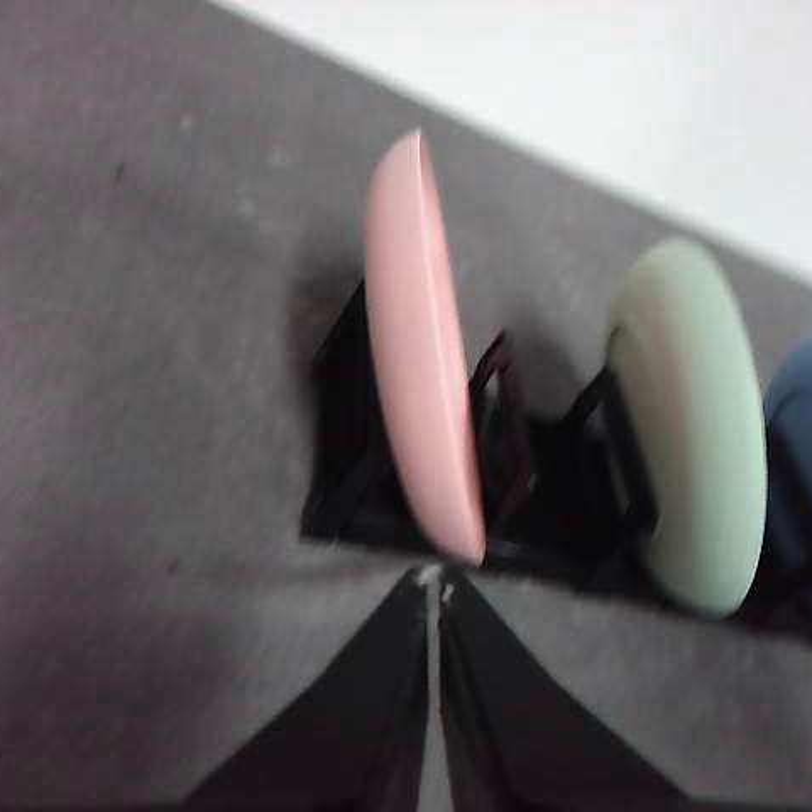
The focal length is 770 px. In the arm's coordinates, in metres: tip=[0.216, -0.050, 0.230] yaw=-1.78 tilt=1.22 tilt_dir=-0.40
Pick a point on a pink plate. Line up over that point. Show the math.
Pink plate: at (415, 334)
Going straight down, the gripper lands: below the picture
Error right in the picture ≈ 0.022 m
Error up in the picture ≈ 0.149 m
Picture right, in the arm's axes = (cos(yaw), sin(yaw)) = (cos(-1.78), sin(-1.78)) = (-0.208, -0.978)
Picture up, in the arm's axes = (-sin(yaw), cos(yaw)) = (0.978, -0.208)
Move = error right × picture right + error up × picture up = 0.022 × (-0.208, -0.978) + 0.149 × (0.978, -0.208) = (0.141, -0.053) m
Target = tip + move = (0.216, -0.050) + (0.141, -0.053) = (0.357, -0.103) m
Distance to move = √(0.141² + (-0.053)²) = 0.151 m
Lined up to begin with (within 0.02 m)? 0.151 ≥ 0.02, so no
